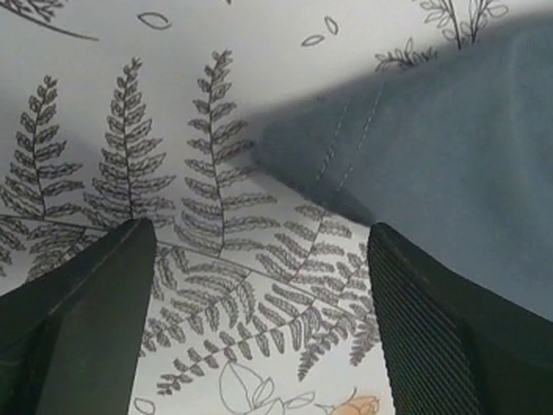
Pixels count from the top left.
Of the surface at x=174, y=174 and the surface at x=451, y=248, the lower depth value goes to the surface at x=174, y=174.
From where the picture was taken, the surface at x=361, y=227 is about eighteen centimetres away.
The z-distance from the camera to the surface at x=453, y=307 is nine centimetres.
From the camera's viewpoint, the farther of the surface at x=528, y=97 and the surface at x=96, y=353 is the surface at x=528, y=97.
The surface at x=248, y=10 appears at a camera distance of thirteen centimetres.
